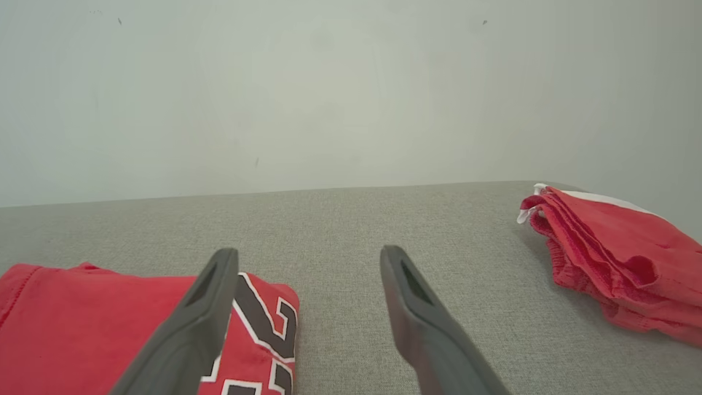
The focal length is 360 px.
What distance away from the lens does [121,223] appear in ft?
1.30

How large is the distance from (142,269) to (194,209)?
0.14 metres

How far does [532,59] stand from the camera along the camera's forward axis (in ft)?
1.99

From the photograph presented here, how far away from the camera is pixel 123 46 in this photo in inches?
22.66

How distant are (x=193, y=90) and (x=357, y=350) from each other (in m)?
0.54

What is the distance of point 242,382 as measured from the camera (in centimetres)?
16.9

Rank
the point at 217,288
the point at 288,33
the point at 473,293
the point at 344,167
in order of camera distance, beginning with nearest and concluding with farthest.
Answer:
1. the point at 217,288
2. the point at 473,293
3. the point at 288,33
4. the point at 344,167

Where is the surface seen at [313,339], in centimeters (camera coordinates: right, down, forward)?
(-2.6, 9.8, 23.4)

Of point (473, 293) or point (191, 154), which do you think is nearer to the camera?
point (473, 293)

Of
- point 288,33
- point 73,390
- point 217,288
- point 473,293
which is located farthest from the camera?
point 288,33

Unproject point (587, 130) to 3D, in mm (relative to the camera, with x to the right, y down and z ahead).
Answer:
(398, -112, 648)

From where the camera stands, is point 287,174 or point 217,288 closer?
point 217,288

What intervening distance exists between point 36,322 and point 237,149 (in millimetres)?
471

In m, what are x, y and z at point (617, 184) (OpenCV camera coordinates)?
(0.483, -0.021, 0.684)

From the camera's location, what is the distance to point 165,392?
5.8 centimetres

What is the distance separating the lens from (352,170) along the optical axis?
2.168ft

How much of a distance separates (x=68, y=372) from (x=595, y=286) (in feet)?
1.11

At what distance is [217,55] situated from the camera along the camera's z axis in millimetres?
587

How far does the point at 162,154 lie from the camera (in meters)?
0.64

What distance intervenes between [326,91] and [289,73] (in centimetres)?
6.6

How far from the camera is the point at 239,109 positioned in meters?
0.62

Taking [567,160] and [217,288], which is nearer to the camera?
[217,288]

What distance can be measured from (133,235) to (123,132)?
34.4 cm
